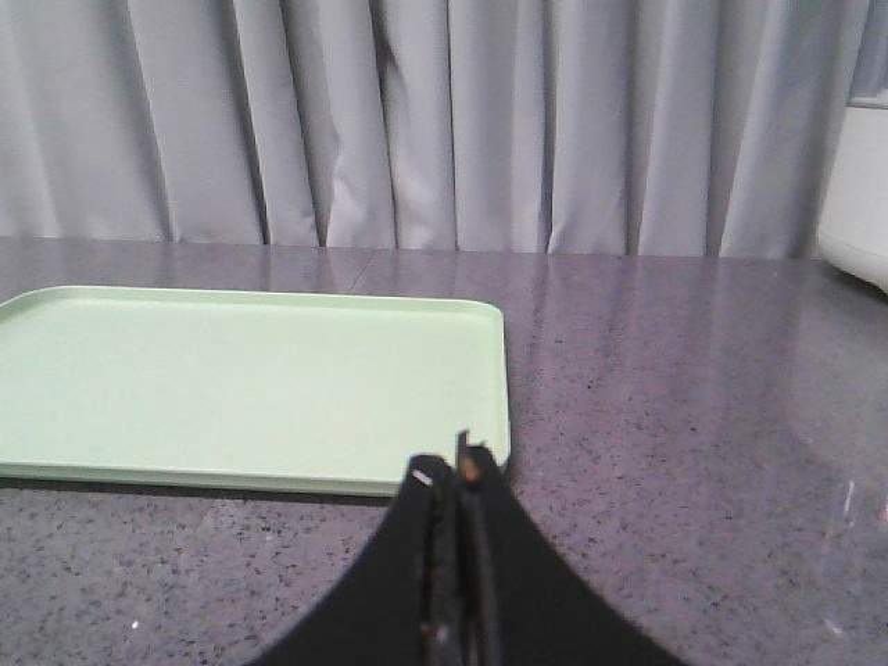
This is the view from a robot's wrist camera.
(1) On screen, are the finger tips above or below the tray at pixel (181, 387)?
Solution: below
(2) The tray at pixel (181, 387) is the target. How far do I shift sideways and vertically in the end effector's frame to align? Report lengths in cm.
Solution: 15.8 left, 11.1 down
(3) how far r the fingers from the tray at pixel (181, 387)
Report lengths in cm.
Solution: 33.0
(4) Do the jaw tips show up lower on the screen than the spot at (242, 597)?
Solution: no
